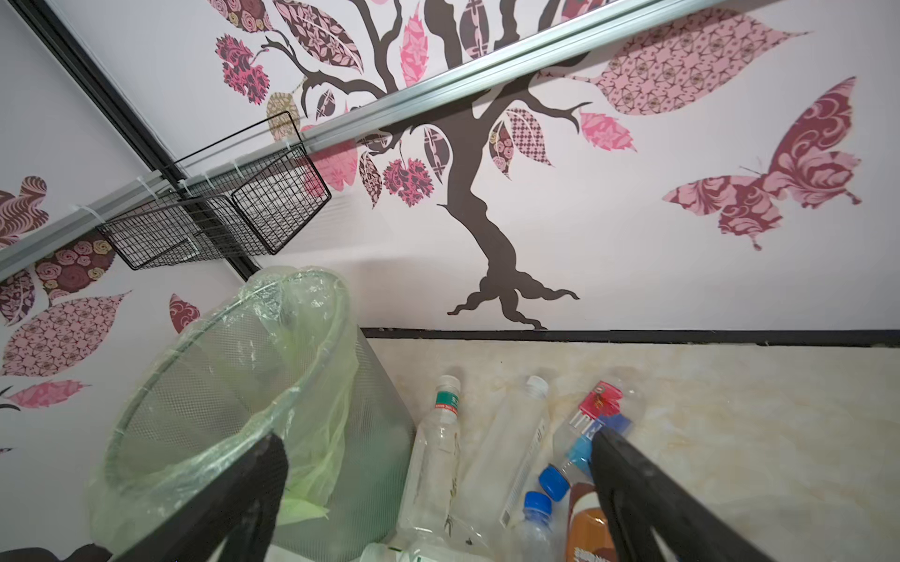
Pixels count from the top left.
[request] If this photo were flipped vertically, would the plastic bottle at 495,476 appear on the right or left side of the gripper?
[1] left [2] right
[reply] 2
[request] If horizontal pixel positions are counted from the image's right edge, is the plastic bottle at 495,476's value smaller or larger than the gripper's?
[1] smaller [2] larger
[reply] 1
